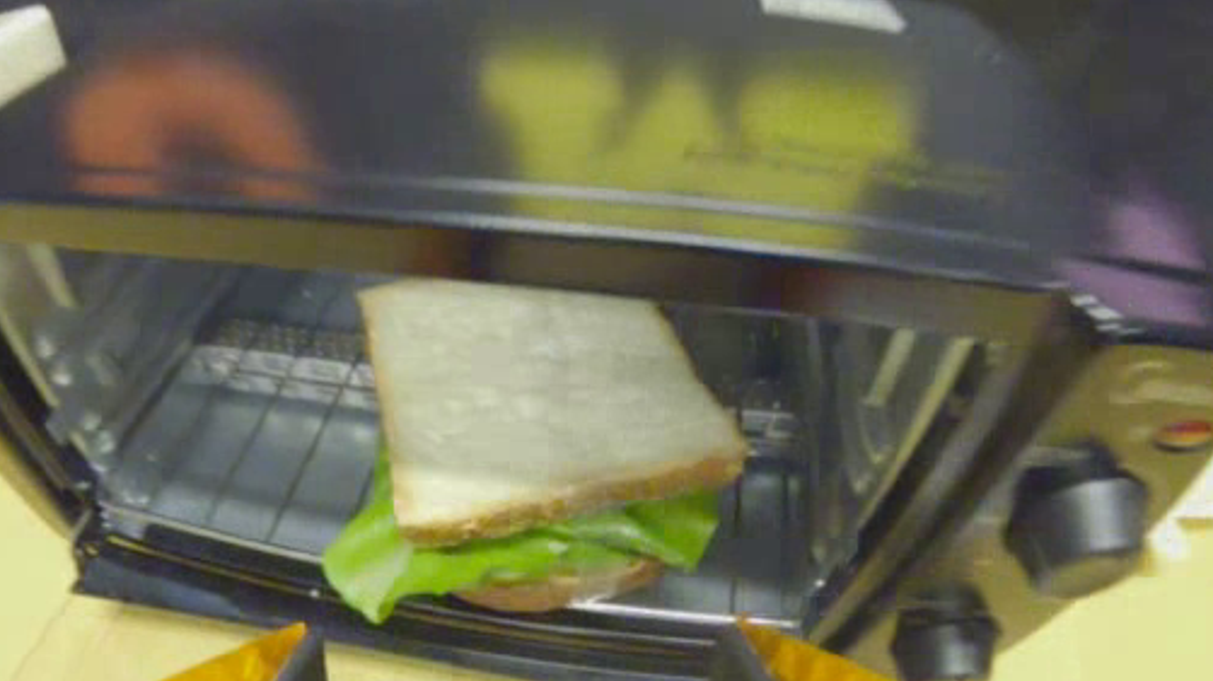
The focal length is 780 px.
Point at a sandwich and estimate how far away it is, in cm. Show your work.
Pixel: (559, 431)
Endpoints: (383, 447), (726, 484)
Size in the image = sqrt((726 - 383)**2 + (484 - 447)**2) = 345 px
Real size ~ 10.4 cm
Depth = focal length * real size / size in the image = 780 * 10.4 / 345 = 23.5 cm
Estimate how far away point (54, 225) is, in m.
0.151
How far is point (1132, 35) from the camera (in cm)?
41.2
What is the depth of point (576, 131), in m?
0.156
